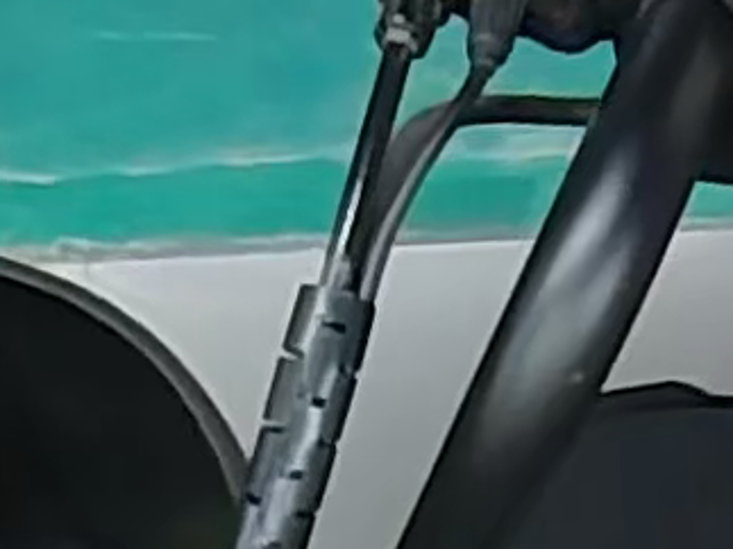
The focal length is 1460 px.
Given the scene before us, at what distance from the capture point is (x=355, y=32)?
167.9 cm

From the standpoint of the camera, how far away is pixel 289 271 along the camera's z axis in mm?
1411

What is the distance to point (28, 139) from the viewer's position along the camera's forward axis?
1548mm

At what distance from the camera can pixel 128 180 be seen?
1.490 metres

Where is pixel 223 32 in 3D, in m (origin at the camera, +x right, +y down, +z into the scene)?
(-0.158, -0.268, 1.659)

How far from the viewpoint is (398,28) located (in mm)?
273

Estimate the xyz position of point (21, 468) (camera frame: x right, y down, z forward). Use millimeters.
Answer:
(-146, 83, 623)

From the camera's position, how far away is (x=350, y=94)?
161.8 cm

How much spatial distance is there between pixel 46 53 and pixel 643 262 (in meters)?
1.394

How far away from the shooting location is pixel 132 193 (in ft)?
4.837

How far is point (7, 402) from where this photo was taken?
611 millimetres

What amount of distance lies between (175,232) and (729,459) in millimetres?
999

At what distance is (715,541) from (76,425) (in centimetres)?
27.8

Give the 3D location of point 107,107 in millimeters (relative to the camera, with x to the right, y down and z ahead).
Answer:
(-273, -175, 1577)

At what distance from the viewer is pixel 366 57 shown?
165.6cm
